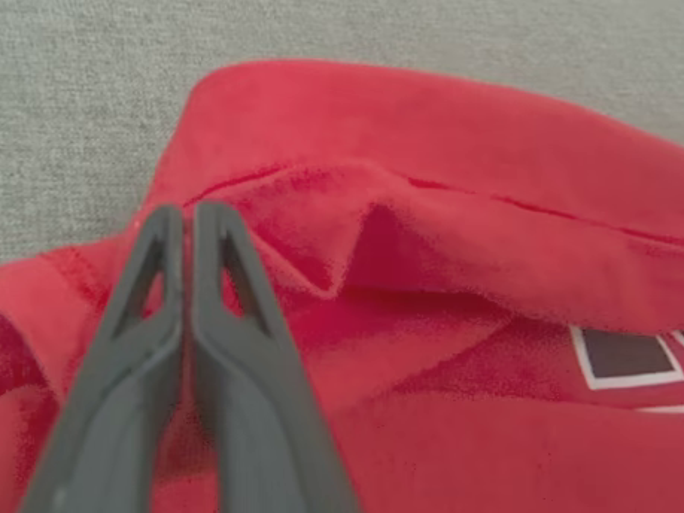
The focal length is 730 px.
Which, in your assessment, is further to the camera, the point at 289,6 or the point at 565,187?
the point at 289,6

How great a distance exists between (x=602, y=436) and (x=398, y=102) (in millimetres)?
89

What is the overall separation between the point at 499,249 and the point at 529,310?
0.072ft

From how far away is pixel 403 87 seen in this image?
159 millimetres

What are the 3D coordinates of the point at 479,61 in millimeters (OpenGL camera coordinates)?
(45, 65, -253)

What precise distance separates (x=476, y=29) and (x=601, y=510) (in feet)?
0.531

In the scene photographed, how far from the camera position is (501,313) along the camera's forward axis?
0.183 m

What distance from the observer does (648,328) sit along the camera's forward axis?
0.655ft

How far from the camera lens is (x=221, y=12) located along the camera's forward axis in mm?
211

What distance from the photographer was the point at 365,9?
0.242 meters

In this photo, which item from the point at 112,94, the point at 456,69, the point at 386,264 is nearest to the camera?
the point at 386,264

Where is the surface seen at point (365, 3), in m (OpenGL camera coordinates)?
(0.008, 0.085, -0.245)

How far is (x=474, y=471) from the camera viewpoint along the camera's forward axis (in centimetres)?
16.3

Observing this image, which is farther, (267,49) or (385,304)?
(267,49)

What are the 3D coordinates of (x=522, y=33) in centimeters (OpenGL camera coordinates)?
(6.4, 8.1, -27.6)

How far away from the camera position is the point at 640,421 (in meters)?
0.189

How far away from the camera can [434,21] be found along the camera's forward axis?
0.256 m

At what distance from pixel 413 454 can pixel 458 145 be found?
0.215 ft

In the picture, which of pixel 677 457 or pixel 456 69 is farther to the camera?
pixel 456 69

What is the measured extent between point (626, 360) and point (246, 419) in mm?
152

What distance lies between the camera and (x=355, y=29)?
23.4cm

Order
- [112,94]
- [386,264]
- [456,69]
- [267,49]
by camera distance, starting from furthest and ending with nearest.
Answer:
[456,69] → [267,49] → [112,94] → [386,264]

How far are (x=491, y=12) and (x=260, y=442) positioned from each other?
0.238 meters
